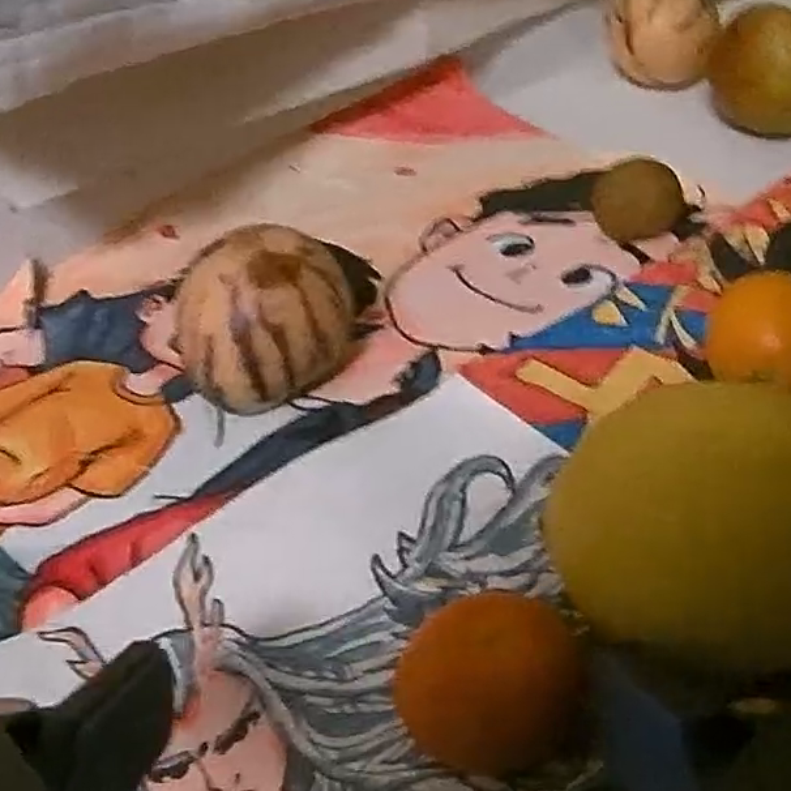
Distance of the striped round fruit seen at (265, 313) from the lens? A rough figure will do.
approx. 25 centimeters

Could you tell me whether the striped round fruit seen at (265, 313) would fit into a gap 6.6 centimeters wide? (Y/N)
Y

